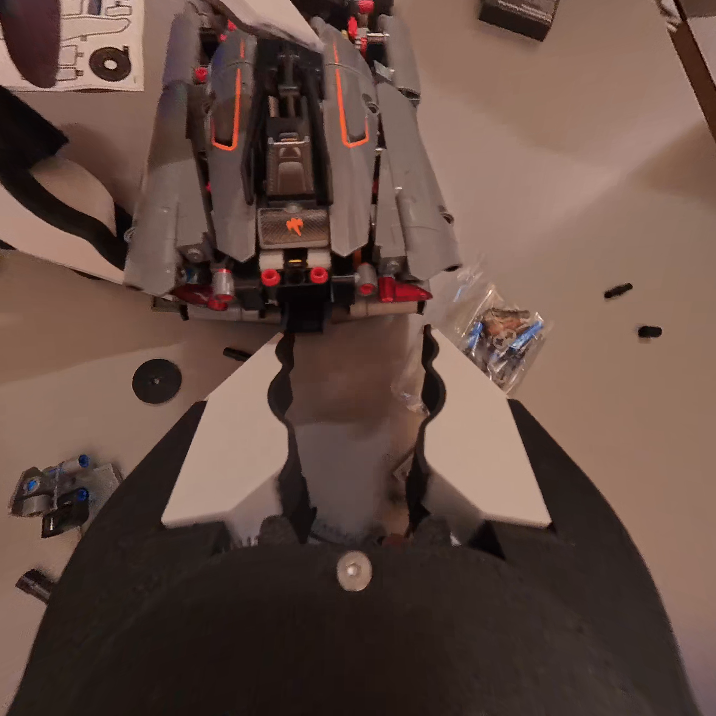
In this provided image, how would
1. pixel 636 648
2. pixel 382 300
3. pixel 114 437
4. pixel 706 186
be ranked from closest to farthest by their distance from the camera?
pixel 636 648
pixel 382 300
pixel 114 437
pixel 706 186

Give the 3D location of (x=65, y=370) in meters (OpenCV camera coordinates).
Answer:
(-0.155, 0.007, 0.161)

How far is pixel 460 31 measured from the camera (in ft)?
0.727

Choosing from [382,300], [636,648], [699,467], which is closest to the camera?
[636,648]

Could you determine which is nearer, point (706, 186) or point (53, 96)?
point (53, 96)

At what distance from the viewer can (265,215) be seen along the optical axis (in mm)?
103

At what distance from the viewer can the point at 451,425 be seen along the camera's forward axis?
3.24 inches

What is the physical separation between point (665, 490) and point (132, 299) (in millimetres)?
323

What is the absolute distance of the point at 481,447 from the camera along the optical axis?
0.249 ft

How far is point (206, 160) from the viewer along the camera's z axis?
118 millimetres

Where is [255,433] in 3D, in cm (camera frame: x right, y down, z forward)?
(-2.6, 2.0, 7.9)

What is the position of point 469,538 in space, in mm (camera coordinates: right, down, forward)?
(24, 39, 66)

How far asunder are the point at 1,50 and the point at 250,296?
262 mm

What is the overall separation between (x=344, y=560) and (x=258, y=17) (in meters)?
0.145

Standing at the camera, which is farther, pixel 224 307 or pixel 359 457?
pixel 359 457

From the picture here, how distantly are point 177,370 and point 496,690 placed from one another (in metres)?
0.175

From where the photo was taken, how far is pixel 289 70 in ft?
0.386

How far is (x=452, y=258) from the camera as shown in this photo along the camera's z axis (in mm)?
103

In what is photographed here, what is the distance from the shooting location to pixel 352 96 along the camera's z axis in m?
0.119

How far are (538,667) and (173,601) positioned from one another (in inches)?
2.05

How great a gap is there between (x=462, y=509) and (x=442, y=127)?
23.8 cm

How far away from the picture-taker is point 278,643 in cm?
4.2

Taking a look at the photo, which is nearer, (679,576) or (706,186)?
(679,576)
